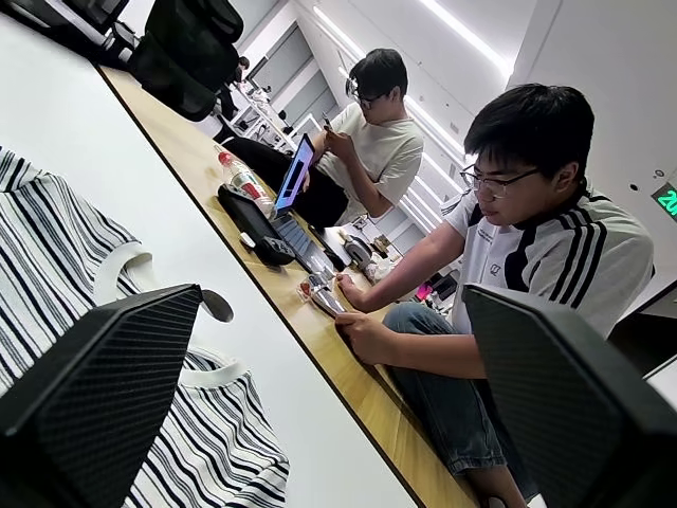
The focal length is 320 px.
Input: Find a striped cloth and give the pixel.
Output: <62, 265>
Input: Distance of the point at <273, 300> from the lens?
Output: about 533mm
